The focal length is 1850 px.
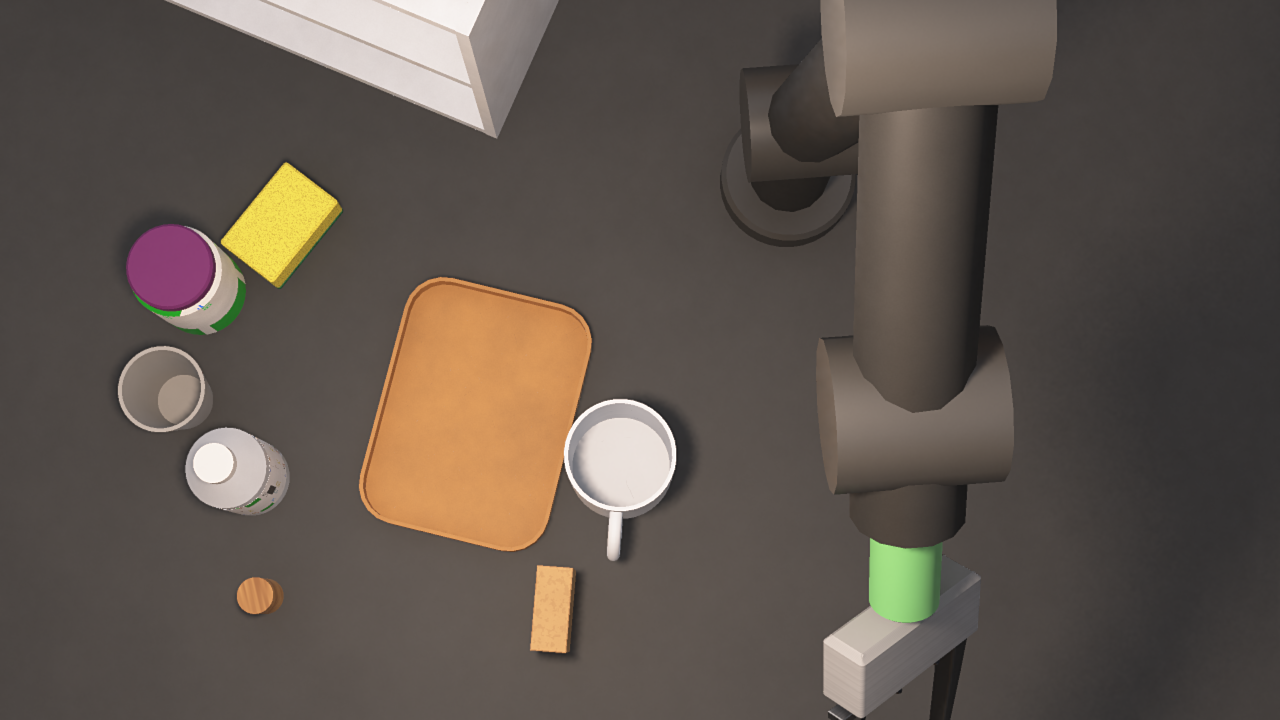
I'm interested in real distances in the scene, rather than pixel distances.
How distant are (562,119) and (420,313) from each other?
0.671 feet

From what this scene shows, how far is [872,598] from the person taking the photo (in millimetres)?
1064

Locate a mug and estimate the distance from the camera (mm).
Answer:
(620, 462), 1528 mm

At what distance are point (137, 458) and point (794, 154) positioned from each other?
61.0 cm

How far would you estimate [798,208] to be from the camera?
59.77 inches

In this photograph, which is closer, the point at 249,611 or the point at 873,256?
the point at 873,256

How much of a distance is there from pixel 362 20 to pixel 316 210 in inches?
6.82

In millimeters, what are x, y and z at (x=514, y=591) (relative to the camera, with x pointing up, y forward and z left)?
(-190, 1516, 103)

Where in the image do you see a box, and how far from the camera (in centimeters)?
[553,609], 143.4 centimeters

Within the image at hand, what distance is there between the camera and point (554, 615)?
1.433m

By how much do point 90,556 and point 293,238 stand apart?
30.9 cm

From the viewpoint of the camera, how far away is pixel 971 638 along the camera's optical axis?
1512 millimetres

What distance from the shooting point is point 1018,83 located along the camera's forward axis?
82.0 centimetres

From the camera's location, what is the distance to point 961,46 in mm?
804

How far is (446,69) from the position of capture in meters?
1.431

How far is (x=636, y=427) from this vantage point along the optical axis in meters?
1.532

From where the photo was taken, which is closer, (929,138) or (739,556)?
(929,138)

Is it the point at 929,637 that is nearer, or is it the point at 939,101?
the point at 939,101

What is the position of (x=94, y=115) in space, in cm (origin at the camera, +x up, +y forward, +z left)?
(20.7, 157.2, 46.3)
